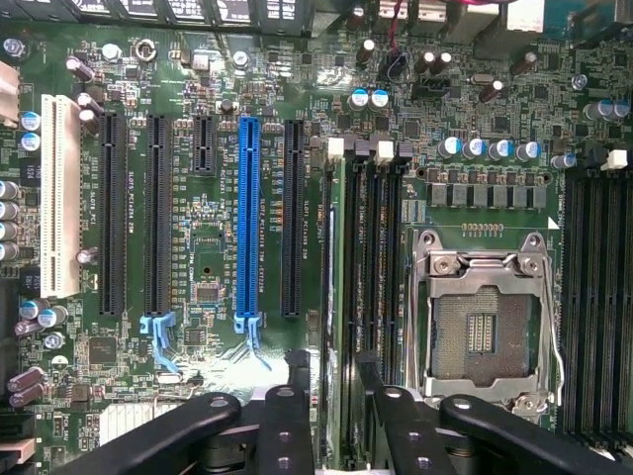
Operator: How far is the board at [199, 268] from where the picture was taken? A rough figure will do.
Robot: 18 cm.
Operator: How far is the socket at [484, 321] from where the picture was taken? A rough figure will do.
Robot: 19 cm.
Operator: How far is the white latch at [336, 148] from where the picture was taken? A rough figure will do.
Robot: 17 cm.
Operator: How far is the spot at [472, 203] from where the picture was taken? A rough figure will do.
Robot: 19 cm.
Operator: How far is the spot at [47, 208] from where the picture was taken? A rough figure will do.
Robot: 16 cm.
